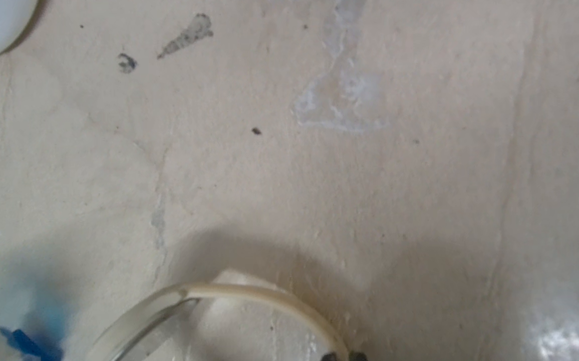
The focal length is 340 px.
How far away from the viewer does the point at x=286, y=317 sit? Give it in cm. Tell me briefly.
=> Around 11.9cm.
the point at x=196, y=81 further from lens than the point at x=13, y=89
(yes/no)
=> no
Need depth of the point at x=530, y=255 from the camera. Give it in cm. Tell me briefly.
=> 8.7cm or so.
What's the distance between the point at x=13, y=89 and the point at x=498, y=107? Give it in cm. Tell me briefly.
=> 20.3cm
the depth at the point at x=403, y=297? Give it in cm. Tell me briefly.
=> Looks like 10.2cm.
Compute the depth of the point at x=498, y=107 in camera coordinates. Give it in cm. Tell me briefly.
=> Maybe 9.1cm.
